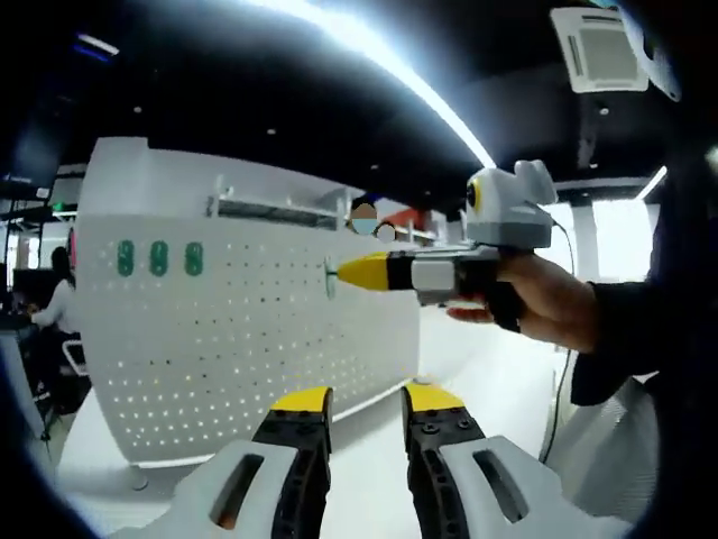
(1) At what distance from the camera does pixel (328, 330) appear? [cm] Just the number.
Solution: 41.6
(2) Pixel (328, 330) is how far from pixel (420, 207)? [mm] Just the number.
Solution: 4916
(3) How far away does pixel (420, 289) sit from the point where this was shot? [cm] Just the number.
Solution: 17.0
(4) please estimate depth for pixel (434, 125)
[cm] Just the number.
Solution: 243.7
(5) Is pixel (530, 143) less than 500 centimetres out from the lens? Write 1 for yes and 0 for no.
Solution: 1
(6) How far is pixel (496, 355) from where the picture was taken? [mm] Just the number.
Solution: 709
